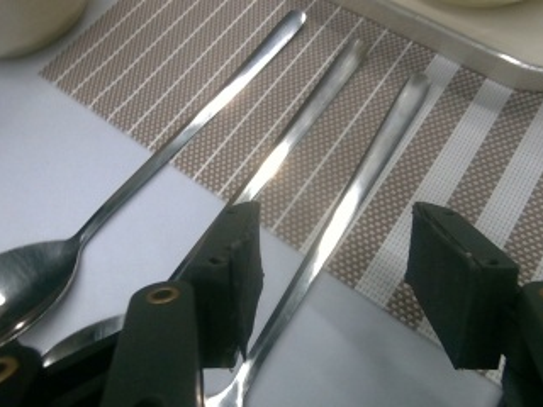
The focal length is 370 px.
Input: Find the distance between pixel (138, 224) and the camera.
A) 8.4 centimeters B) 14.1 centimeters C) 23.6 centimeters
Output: B) 14.1 centimeters
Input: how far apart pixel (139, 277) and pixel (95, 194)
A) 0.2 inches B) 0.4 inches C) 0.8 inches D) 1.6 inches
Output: D) 1.6 inches
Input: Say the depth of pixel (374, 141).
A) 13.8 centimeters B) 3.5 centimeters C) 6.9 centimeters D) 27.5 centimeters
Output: A) 13.8 centimeters
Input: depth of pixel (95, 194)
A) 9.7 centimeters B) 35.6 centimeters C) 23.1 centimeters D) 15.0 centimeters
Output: D) 15.0 centimeters
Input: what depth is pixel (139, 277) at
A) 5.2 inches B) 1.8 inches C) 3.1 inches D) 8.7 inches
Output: A) 5.2 inches
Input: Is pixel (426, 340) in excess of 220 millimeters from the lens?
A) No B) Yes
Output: A) No
